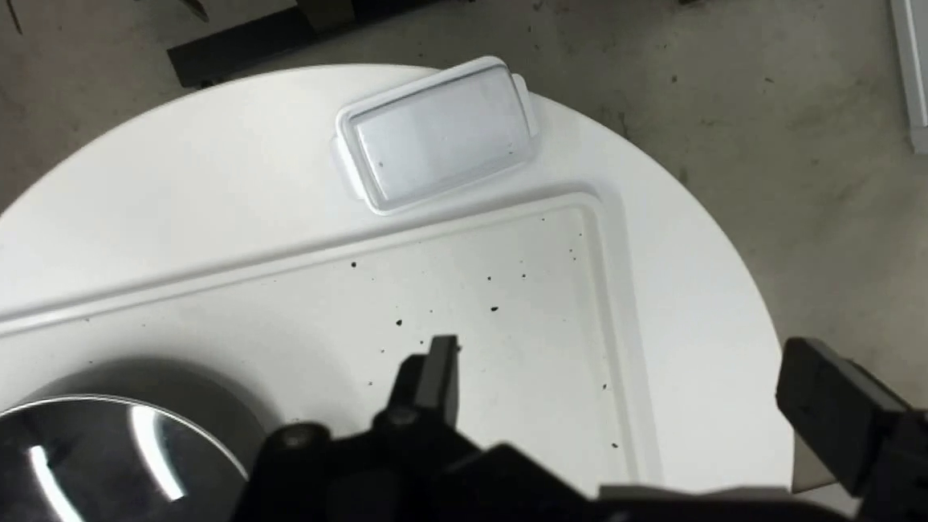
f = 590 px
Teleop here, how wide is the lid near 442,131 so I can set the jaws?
Approx. 9.0 centimetres
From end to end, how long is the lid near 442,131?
Approx. 16.3 centimetres
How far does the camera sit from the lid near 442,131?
Approx. 48.0 centimetres
